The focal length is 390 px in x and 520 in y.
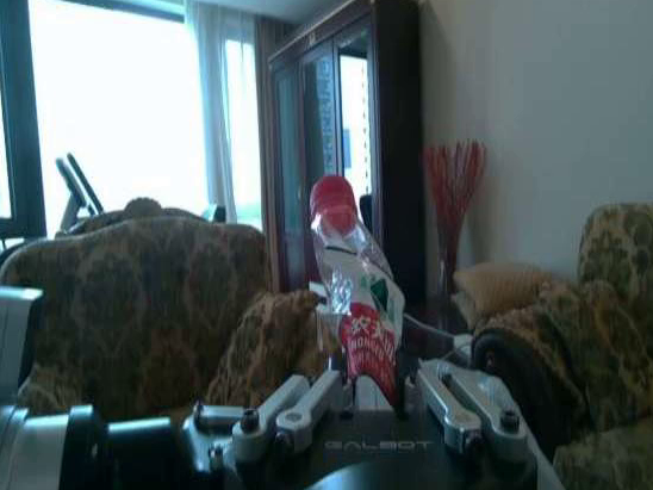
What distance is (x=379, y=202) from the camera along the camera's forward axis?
259.2cm

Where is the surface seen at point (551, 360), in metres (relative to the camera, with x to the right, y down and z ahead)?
(0.759, 0.292, 1.265)

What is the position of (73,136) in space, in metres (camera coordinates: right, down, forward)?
(-2.058, -0.664, 3.234)

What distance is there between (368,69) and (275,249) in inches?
70.58

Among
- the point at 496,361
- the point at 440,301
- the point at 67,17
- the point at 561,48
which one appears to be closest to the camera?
the point at 496,361

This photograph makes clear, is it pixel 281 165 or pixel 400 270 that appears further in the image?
pixel 281 165

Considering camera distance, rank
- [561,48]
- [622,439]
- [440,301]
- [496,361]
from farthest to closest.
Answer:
[440,301] > [561,48] > [496,361] > [622,439]

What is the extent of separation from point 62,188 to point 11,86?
2.163 ft

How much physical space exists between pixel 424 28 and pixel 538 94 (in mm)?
939

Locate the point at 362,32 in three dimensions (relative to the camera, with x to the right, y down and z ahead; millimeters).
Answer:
(249, -1074, 2583)

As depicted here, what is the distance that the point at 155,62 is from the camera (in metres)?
3.49

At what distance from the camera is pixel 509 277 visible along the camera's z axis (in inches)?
73.89

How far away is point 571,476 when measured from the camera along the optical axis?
3.599ft

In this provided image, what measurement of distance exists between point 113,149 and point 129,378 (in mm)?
2356

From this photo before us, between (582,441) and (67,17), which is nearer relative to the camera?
(582,441)

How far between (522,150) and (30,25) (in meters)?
3.65

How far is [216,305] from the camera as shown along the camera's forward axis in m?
1.71

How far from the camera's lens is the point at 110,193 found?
11.000 feet

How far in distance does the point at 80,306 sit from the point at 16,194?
236.9cm

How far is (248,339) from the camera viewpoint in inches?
59.84

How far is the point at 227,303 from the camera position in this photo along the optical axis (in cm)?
173.9

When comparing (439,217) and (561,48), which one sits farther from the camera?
(439,217)

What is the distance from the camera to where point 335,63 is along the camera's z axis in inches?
113.30
